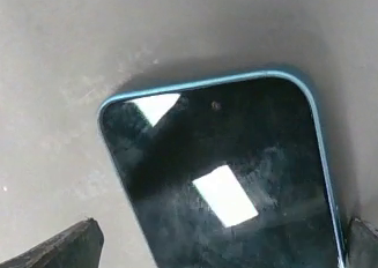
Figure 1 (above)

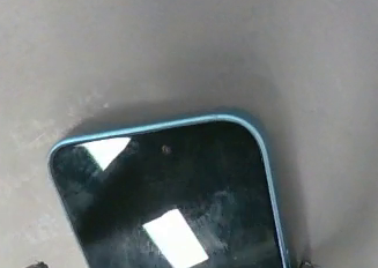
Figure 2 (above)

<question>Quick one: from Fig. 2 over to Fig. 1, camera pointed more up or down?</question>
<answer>down</answer>
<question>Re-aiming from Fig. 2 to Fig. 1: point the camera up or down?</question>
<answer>down</answer>
